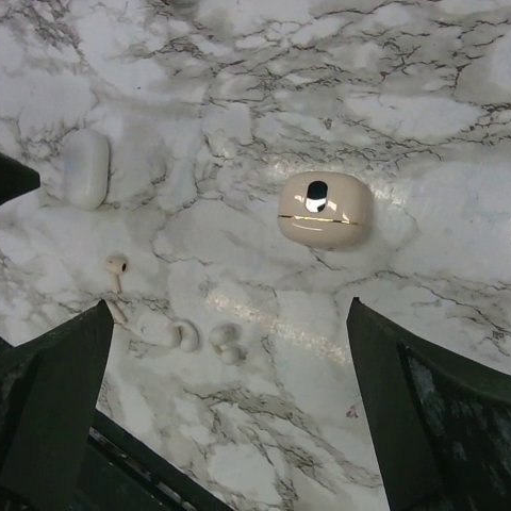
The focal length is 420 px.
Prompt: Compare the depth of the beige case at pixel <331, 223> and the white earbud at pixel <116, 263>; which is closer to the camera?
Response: The beige case.

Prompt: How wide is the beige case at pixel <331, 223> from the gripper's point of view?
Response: 5.3 centimeters.

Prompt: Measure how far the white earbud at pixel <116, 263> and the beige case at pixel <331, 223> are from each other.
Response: 18.4 centimeters.

